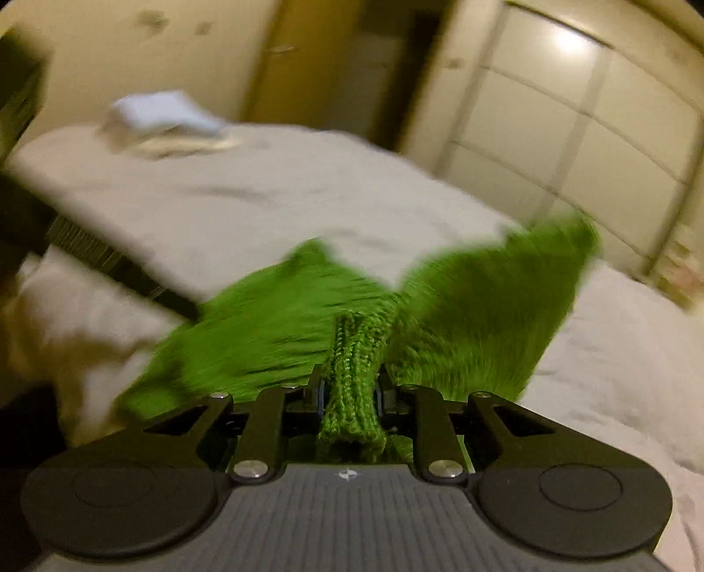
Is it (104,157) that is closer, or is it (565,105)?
(104,157)

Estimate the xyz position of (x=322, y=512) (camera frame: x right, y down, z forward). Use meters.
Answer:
(-0.005, 0.035, 0.046)

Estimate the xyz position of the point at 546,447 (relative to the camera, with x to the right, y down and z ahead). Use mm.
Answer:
(43, 32, 59)

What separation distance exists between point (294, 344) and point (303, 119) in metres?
2.16

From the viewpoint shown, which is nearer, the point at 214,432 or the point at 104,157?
the point at 214,432

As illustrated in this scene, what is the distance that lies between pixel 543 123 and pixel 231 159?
6.064 feet

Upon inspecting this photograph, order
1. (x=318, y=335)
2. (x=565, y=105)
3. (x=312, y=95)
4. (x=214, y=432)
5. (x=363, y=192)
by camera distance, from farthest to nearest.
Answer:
(x=312, y=95) → (x=565, y=105) → (x=363, y=192) → (x=318, y=335) → (x=214, y=432)

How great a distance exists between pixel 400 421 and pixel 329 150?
0.88 metres

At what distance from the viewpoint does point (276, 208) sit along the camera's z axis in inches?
20.38

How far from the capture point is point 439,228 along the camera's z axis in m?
0.70

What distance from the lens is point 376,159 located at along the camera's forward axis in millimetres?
1065

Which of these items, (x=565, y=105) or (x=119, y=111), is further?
(x=565, y=105)

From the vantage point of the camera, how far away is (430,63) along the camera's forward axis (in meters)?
1.64

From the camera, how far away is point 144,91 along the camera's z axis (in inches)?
45.51

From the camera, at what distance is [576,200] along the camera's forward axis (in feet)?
5.21

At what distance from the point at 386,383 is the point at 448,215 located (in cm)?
77.1

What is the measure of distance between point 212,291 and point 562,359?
1.624 feet

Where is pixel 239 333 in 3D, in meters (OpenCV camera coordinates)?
(-0.083, 0.022, 0.232)

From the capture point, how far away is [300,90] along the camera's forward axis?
1.76 metres

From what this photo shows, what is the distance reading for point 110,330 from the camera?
206 millimetres

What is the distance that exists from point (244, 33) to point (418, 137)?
127.8cm

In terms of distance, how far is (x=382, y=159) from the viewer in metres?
1.13

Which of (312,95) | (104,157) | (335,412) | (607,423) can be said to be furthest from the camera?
(312,95)
